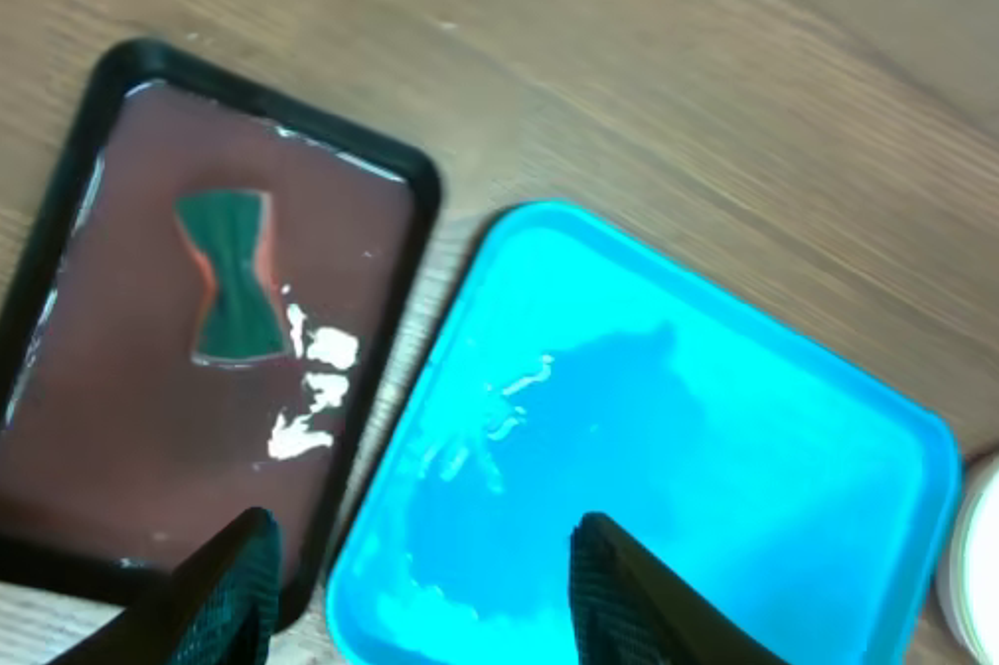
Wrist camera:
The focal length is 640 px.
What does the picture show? A gripper is above a wooden surface with a bright blue tray and a black-rimmed maroon tray that has a green and reddish bow-tie-shaped sponge in it.
How close are the fingertips to the dark maroon black-rimmed tray near <89, 431>, distance-wise (cm)? 30.3
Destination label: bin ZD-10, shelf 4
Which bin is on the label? The bin is ZD-10.
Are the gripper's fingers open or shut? The gripper's fingers are open.
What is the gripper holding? The gripper isn't holding anything.
